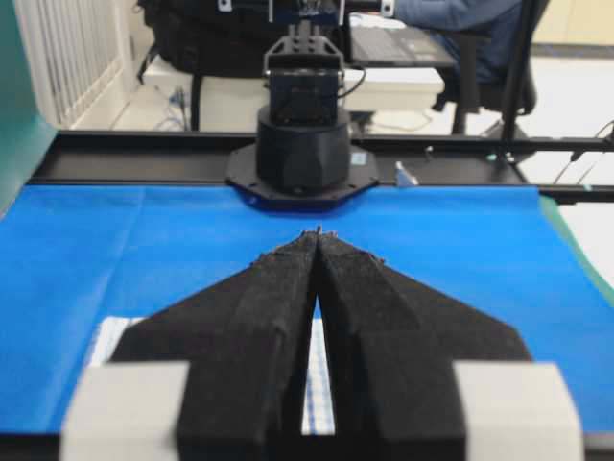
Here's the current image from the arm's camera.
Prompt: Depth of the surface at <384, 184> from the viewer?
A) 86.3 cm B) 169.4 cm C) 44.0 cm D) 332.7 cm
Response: A

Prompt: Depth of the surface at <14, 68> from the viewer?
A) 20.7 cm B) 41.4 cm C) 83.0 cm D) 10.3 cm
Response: C

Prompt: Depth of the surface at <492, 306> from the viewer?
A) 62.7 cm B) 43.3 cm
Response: A

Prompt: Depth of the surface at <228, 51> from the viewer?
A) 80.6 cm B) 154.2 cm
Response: B

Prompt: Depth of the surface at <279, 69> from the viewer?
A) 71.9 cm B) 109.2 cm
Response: A

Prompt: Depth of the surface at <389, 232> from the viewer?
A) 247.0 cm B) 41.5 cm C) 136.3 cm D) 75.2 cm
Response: D

